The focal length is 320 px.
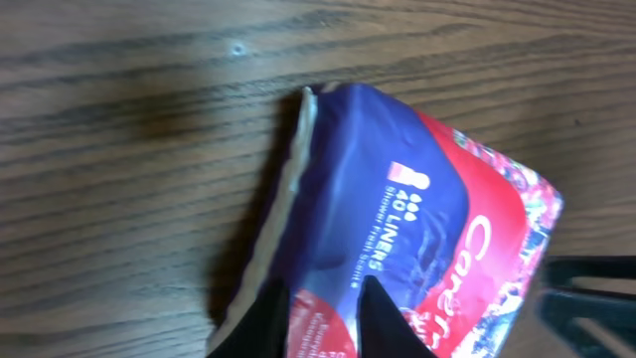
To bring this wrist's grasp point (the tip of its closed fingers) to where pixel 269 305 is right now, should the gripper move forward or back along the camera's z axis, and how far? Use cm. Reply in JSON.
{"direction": "back", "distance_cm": 2.1}

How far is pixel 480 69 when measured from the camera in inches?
7.19

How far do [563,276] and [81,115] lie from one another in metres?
0.23

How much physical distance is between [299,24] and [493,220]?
11.8 cm

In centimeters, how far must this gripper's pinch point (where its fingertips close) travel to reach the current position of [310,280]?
1.4

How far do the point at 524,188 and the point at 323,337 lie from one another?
0.11m

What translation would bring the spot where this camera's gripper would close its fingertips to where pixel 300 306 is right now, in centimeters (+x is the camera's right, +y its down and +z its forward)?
(-0.5, 0.8, 1.1)

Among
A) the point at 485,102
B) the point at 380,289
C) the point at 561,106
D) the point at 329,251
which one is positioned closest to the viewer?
the point at 380,289

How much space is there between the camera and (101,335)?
139 mm

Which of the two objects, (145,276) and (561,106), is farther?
(561,106)

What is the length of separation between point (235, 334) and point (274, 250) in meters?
0.06

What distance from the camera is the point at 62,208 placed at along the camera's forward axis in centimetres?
12.3

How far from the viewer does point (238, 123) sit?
0.462ft

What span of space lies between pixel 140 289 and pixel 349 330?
94mm

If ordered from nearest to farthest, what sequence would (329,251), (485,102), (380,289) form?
1. (380,289)
2. (329,251)
3. (485,102)

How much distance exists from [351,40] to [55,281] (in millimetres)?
163

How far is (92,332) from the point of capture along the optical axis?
138 millimetres

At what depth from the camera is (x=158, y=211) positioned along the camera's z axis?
137 millimetres

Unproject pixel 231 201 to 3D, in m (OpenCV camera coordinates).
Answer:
(-0.040, 0.010, 0.147)

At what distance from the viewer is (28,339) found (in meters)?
0.13

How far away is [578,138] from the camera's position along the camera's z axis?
22.9 centimetres

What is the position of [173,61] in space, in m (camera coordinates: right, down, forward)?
(-0.057, -0.047, 0.126)

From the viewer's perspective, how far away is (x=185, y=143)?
5.30 inches

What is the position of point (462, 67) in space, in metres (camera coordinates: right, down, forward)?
(0.079, -0.062, 0.178)

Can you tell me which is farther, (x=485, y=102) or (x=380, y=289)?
(x=485, y=102)

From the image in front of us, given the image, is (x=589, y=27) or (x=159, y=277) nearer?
(x=159, y=277)

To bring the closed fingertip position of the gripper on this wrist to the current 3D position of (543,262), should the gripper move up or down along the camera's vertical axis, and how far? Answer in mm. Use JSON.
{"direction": "down", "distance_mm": 29}
